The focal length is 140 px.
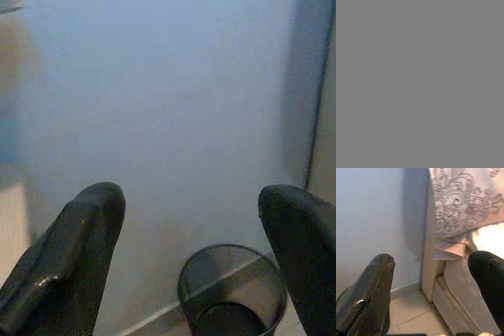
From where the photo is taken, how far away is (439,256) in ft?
1.894

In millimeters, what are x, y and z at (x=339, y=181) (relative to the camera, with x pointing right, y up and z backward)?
(-258, 224, -452)

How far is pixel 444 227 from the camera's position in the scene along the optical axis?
46.1 cm

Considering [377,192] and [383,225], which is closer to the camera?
[377,192]

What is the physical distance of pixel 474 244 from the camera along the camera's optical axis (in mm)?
463

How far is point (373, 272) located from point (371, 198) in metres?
0.518

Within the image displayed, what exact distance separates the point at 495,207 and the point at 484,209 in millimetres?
44

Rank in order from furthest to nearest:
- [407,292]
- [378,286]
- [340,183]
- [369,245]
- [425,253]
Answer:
[407,292] → [425,253] → [369,245] → [340,183] → [378,286]

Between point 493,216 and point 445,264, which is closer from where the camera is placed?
point 493,216

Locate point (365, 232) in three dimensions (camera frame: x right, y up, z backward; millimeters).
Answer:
(-224, 81, -592)

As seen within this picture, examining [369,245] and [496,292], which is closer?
[496,292]

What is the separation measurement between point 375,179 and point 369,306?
1.725 ft

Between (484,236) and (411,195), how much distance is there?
323 mm

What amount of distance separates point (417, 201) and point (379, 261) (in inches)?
22.04

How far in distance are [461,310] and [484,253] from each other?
0.589 m

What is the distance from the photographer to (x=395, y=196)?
0.550 meters

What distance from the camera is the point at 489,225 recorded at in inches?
19.59

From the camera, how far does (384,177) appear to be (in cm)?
49.7

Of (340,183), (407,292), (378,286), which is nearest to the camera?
(378,286)

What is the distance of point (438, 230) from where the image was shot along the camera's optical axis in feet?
1.537

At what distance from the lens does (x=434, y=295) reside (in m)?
0.813

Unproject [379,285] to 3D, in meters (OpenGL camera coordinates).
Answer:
(-0.019, -0.016, -0.069)

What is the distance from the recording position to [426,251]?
73.0 centimetres
